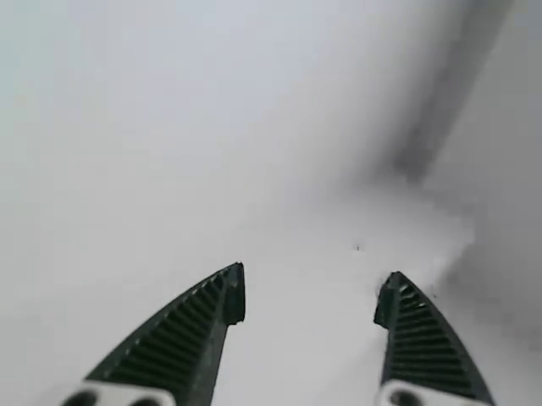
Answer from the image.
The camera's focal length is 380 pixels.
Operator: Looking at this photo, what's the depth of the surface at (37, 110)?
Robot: About 42.4 centimetres.
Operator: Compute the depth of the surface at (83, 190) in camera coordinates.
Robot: About 51.8 centimetres.
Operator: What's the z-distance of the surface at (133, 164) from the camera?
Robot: About 54.5 centimetres.
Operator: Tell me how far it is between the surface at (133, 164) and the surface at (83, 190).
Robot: About 7.4 centimetres.
